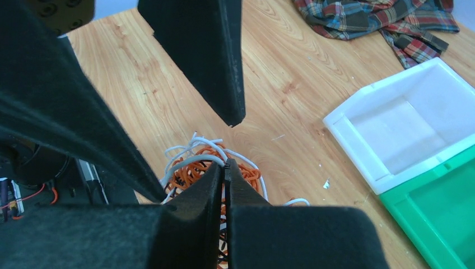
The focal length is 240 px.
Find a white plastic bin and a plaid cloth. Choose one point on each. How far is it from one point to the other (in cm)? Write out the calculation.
White plastic bin: pixel (401, 126), depth ~ 37.4 cm
Plaid cloth: pixel (343, 19), depth ~ 45.8 cm
Difference across the image ~ 21.3 cm
Depth difference = 45.8 - 37.4 = 8.4 cm
Distance = sqrt(difference across the image**2 + depth difference**2) = sqrt(21.3**2 + 8.4**2) = 22.9 cm
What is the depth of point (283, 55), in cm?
43.7
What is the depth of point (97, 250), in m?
0.030
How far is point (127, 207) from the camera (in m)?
0.034
